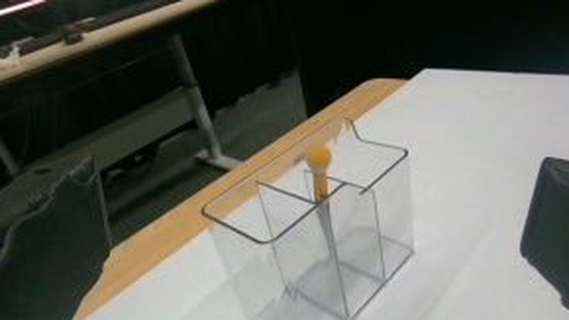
The span of the organizer at [310, 254] from edge to edge is 13.4 centimeters.
